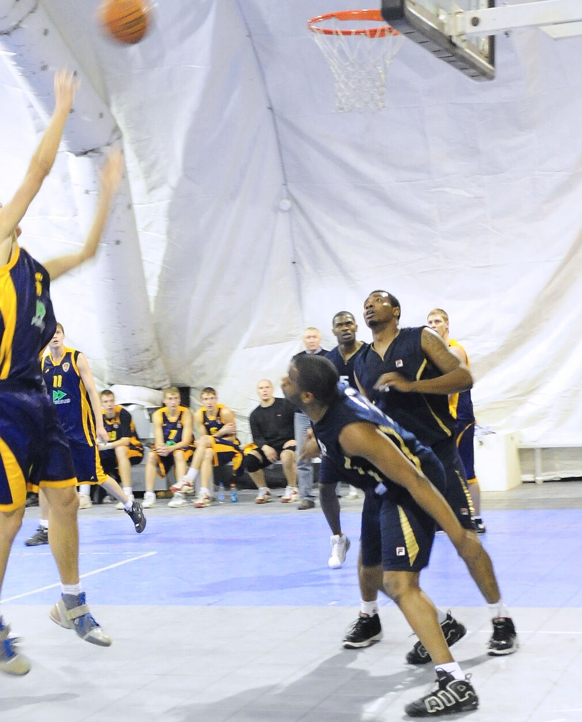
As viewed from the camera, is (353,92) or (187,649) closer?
(187,649)

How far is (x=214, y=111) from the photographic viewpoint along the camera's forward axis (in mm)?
13544

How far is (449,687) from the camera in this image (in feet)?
14.8

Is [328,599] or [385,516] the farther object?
[328,599]

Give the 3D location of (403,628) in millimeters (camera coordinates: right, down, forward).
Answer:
(572, 1354, 6061)

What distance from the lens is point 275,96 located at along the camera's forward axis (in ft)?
44.9

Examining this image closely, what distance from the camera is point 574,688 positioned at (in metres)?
4.77

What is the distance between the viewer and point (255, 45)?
13406 millimetres

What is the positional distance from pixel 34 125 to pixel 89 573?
713 centimetres

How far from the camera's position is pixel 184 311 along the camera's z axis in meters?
14.6

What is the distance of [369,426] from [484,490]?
8530 millimetres

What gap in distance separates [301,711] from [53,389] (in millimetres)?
5609

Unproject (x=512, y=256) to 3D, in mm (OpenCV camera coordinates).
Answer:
(2517, -1189, 13283)

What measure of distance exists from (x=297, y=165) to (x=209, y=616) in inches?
326

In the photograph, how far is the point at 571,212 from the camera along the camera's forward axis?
13.0 meters

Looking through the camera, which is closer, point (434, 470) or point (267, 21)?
point (434, 470)

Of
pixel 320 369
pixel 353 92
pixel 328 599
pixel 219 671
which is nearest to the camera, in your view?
pixel 320 369

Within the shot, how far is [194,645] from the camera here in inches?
233

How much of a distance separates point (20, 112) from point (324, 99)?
380cm

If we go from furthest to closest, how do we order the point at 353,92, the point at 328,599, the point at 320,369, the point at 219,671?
1. the point at 353,92
2. the point at 328,599
3. the point at 219,671
4. the point at 320,369

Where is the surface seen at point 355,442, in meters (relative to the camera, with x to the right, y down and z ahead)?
(0.25, 0.31, 4.51)

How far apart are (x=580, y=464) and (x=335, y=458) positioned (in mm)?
9128

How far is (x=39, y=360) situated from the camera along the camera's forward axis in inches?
201
